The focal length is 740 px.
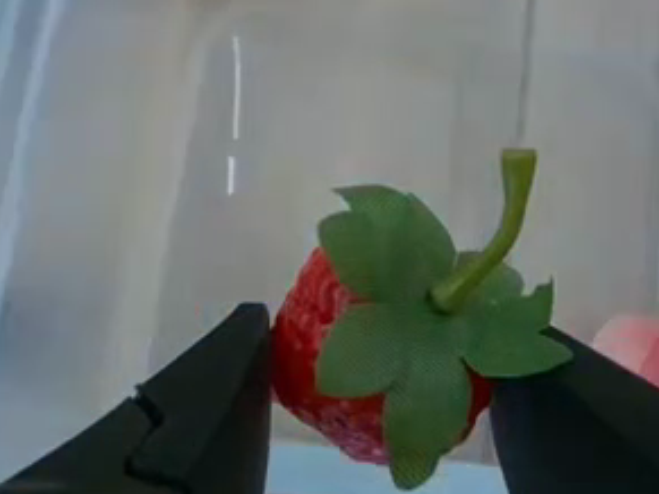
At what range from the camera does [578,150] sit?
18.5 centimetres

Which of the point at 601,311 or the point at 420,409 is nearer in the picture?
the point at 420,409

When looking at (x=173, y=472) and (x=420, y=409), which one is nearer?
(x=173, y=472)

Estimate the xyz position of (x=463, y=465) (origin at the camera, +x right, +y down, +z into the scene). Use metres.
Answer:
(0.031, 0.051, 0.175)

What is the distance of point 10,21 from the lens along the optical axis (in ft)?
0.580

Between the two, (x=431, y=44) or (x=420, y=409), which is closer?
(x=420, y=409)

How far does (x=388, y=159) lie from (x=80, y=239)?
7.7 cm

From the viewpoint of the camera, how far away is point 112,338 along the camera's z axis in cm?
17.2

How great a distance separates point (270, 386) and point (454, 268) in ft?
0.091

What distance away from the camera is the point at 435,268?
0.293 ft

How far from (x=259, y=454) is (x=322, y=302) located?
20 mm

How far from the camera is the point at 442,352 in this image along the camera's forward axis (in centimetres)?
8.8

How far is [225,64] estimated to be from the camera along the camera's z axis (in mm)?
180

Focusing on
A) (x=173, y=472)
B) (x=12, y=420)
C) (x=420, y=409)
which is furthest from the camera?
(x=12, y=420)

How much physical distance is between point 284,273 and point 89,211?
0.049 m

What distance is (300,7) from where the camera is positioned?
183 mm

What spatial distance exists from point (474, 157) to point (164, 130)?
7.7 cm

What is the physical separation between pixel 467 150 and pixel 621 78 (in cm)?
4.5

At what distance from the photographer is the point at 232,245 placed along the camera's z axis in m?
0.176

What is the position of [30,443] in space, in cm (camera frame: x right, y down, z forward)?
(-6.9, 4.5, 16.9)

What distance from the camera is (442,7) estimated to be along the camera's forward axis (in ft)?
0.611

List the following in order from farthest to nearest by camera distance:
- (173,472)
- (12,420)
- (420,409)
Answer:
(12,420)
(420,409)
(173,472)

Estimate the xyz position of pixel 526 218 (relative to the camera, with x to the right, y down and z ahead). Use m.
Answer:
(0.048, -0.007, 0.181)
